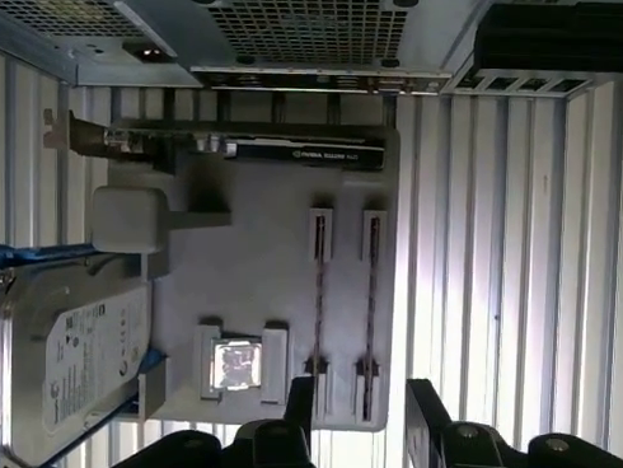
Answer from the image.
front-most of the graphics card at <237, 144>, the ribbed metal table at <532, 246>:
The graphics card
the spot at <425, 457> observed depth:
12.4cm
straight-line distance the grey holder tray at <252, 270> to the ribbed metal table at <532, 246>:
19.8cm
